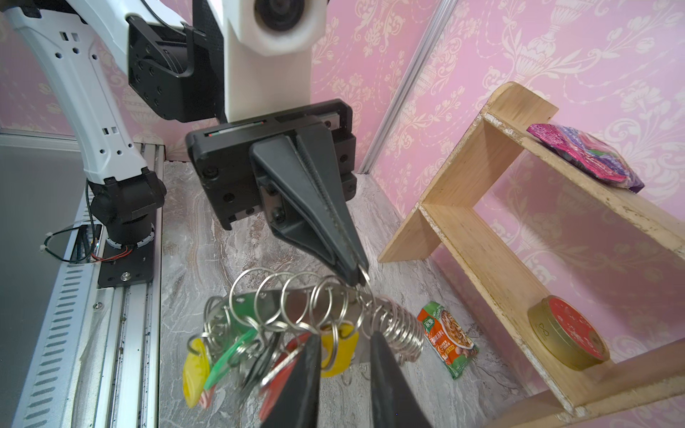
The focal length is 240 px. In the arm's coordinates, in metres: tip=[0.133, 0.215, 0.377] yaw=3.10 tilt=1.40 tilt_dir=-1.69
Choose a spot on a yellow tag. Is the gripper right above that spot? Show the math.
Yellow tag: at (346, 352)
Going straight down, the gripper lands at: (333, 356)
Gap right in the picture ≈ 0.008 m
Gap up in the picture ≈ 0.003 m
Picture right, in the arm's axes = (cos(yaw), sin(yaw)) = (cos(3.10), sin(3.10)) = (-0.999, 0.042)
Picture up, in the arm's axes = (-sin(yaw), cos(yaw)) = (-0.042, -0.999)
Move = gap right · picture right + gap up · picture up = 0.008 · (-0.999, 0.042) + 0.003 · (-0.042, -0.999) = (-0.008, -0.003) m
Goal = tip + move = (0.133, 0.215) + (-0.008, -0.003) = (0.125, 0.212) m
Length of the move = √((-0.008)² + (-0.003)²) = 0.009 m
Lined up (within 0.02 m)? 0.009 < 0.02, so yes
